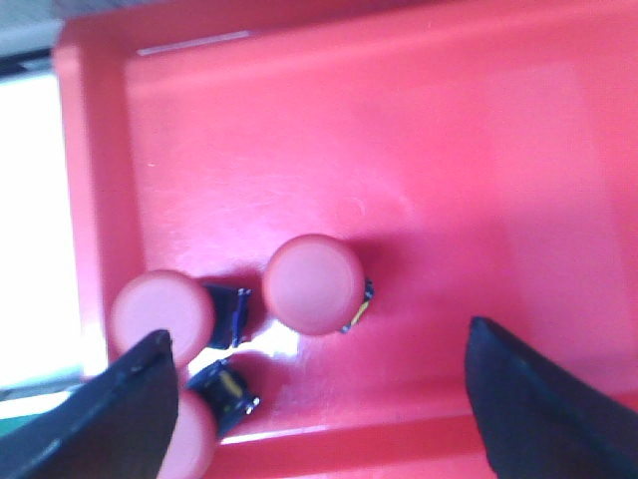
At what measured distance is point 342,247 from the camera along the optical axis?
7.06 inches

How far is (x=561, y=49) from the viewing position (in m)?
0.26

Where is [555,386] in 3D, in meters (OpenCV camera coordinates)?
(0.040, 0.026, 0.082)

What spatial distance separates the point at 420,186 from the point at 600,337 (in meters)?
0.11

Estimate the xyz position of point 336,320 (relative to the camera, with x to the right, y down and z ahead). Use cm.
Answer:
(0.7, 3.4, 17.7)

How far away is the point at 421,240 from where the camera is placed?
25.3cm

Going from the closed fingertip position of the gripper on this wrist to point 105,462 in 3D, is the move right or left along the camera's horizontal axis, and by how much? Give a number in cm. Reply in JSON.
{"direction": "left", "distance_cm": 3.6}

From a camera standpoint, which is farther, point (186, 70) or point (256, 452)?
point (186, 70)

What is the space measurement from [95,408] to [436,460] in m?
0.18

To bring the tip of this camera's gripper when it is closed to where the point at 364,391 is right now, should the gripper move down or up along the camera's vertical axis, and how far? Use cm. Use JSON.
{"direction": "down", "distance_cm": 5.0}

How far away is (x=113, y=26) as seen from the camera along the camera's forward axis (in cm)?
25.0

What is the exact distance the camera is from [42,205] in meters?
0.28

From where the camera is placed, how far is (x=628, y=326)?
0.792 feet

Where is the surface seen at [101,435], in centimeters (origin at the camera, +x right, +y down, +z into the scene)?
(-3.4, 3.3, 7.8)

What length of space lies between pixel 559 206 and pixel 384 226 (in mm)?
89

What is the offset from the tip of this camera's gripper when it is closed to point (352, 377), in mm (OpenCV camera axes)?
(15, 43, 131)

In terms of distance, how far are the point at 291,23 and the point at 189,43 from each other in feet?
0.19

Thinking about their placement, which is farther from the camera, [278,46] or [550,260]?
[278,46]

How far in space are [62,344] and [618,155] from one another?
30.5 cm

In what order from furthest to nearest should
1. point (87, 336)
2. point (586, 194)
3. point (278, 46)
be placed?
point (278, 46), point (586, 194), point (87, 336)

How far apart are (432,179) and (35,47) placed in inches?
9.04

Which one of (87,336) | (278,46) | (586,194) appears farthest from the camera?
(278,46)

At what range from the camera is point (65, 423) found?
0.249ft

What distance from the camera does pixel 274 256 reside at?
0.18m

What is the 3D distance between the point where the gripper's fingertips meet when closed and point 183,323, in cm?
8.2

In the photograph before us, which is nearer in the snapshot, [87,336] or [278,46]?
[87,336]

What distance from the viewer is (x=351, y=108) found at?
10.40 inches
